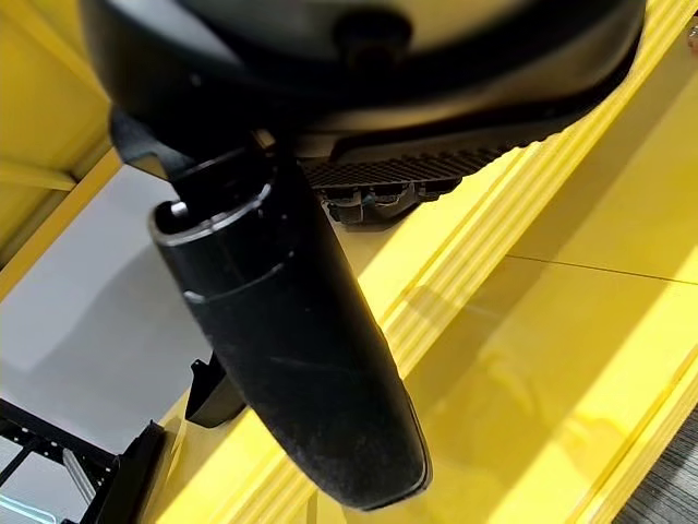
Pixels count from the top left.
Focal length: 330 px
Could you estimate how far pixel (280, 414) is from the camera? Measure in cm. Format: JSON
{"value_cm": 6.6}
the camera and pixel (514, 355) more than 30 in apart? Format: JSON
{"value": false}
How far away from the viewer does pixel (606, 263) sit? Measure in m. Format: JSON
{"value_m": 0.518}
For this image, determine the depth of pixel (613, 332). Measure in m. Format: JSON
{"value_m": 0.444}
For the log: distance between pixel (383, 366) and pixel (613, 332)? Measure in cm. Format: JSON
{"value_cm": 51.7}
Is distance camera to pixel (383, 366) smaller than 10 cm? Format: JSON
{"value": true}
